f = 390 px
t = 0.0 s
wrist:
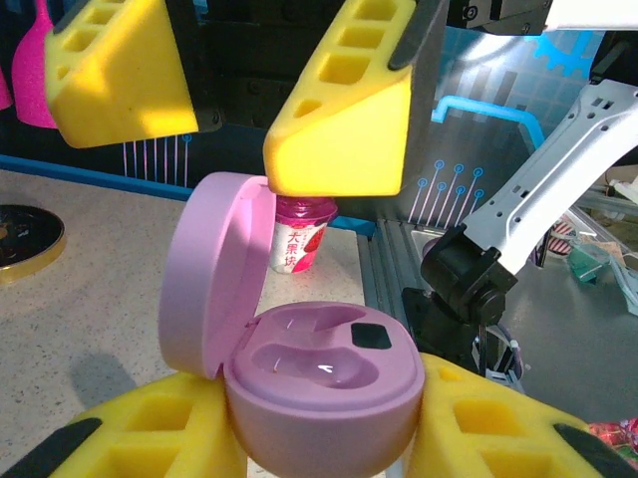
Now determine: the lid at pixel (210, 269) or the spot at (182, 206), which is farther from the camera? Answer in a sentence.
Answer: The spot at (182, 206) is deeper.
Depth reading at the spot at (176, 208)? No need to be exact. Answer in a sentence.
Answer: The depth is 63 centimetres.
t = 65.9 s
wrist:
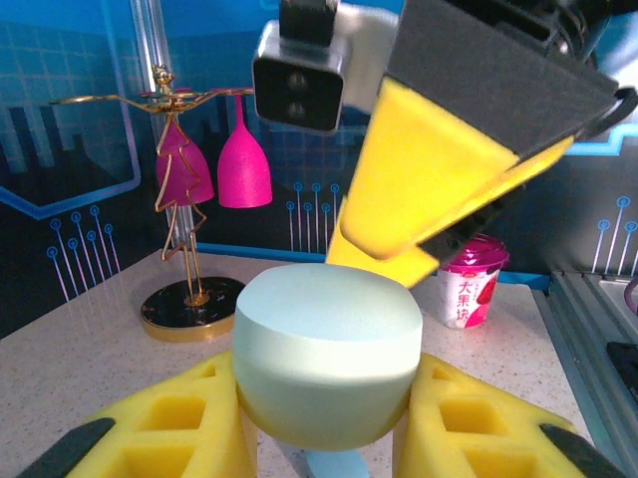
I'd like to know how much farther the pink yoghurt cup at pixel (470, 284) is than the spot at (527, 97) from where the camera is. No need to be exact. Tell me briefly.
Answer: 39 centimetres.
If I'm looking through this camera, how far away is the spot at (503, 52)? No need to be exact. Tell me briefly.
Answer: Maybe 9 centimetres.
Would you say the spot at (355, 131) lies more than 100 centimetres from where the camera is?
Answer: No.
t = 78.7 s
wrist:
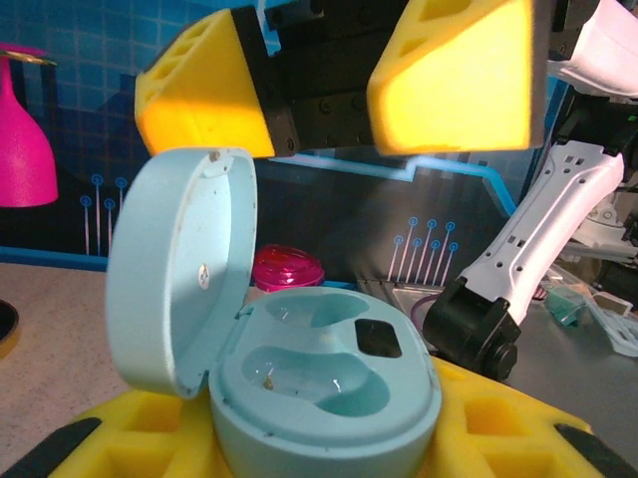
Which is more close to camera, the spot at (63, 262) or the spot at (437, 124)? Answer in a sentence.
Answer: The spot at (437, 124) is closer to the camera.
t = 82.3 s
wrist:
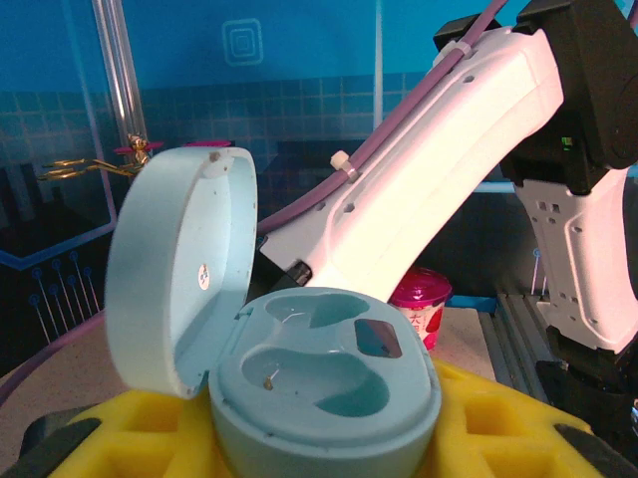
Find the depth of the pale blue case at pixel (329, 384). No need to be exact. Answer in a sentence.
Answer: Its depth is about 7 centimetres.
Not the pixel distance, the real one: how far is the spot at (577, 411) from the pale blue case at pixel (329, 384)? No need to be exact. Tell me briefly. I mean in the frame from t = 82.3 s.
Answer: approx 48 centimetres
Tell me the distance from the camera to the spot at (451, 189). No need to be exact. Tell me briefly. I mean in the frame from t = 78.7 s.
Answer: About 68 centimetres.
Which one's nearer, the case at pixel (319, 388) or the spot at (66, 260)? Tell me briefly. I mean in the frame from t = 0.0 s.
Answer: the case at pixel (319, 388)
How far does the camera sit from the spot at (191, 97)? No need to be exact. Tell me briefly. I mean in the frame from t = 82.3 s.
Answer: Roughly 76 centimetres from the viewpoint.
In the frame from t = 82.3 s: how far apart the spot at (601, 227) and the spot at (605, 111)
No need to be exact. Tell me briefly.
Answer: About 10 centimetres apart.
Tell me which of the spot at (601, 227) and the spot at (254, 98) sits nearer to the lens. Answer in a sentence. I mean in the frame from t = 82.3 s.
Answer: The nearer one is the spot at (601, 227).
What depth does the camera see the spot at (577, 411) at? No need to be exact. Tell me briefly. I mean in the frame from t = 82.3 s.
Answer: Approximately 42 centimetres.
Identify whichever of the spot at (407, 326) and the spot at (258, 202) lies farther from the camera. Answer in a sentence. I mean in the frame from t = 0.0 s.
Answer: The spot at (407, 326) sits farther back.
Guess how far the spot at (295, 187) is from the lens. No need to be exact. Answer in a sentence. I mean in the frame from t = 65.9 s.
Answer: The spot at (295, 187) sits about 75 centimetres away.
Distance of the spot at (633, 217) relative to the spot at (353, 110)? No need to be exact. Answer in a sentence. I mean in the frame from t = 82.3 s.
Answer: It's about 51 centimetres.
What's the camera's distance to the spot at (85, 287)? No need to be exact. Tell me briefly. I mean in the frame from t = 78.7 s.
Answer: Roughly 56 centimetres from the viewpoint.
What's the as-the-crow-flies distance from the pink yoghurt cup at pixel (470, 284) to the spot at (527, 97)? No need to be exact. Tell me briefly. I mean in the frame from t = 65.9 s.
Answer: About 42 centimetres.
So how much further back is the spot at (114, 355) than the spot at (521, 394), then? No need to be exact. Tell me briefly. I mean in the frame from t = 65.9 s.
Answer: 8 centimetres, approximately.
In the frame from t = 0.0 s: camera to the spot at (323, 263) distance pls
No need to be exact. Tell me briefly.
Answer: Close to 58 centimetres.
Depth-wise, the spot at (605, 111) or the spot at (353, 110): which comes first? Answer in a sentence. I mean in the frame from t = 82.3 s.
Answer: The spot at (605, 111) is the nearer one.
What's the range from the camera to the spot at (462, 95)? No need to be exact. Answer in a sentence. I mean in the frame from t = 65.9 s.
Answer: That's 8 centimetres.
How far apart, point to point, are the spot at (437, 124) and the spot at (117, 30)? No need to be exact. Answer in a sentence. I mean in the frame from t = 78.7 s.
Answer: They're about 62 centimetres apart.
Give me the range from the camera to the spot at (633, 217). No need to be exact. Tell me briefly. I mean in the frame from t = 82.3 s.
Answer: Depth: 65 centimetres.
